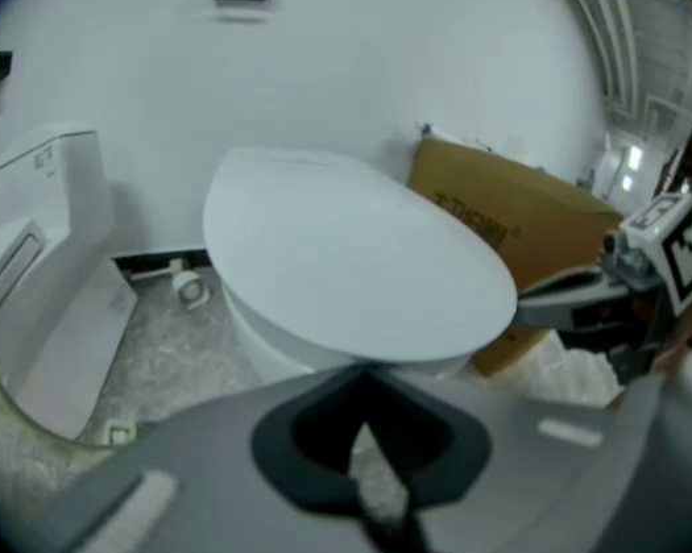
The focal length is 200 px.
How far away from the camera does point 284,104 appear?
0.525 meters

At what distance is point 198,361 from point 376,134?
3.288ft

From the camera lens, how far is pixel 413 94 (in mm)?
602

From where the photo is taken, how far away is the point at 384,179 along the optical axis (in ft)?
1.399

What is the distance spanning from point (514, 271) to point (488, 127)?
0.926 meters

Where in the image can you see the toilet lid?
(353,274)

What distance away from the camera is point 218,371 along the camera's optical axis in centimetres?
48.1

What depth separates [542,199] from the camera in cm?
35.6

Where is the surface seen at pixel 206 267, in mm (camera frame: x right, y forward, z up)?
(-618, 790, 34)

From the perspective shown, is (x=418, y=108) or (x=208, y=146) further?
(x=418, y=108)

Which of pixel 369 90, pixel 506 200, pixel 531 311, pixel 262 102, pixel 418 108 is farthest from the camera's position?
pixel 418 108

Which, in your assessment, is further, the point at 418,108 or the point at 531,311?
the point at 418,108

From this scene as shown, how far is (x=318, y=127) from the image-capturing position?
0.609 meters

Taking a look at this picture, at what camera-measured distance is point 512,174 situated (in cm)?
41.8

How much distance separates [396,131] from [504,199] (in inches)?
20.49

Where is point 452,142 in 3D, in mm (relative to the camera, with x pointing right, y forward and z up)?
(389, 585, 496)

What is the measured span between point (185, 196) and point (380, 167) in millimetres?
786

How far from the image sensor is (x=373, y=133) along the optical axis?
2.228 ft
